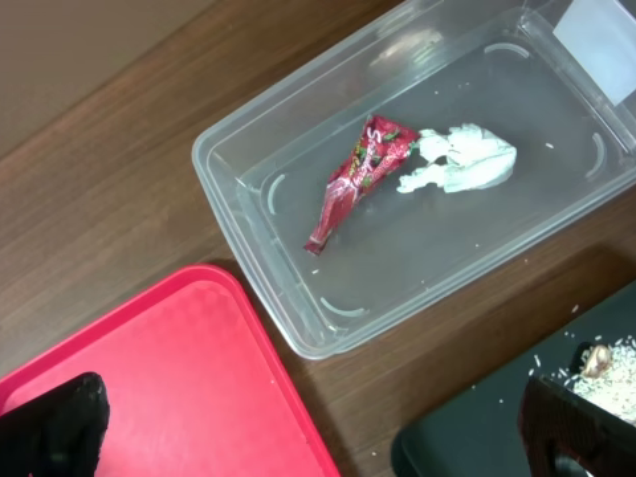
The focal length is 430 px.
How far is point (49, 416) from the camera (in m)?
0.075
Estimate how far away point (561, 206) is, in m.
0.355
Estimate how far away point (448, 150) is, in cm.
35.6
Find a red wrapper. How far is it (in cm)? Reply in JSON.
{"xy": [379, 154], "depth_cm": 37.1}
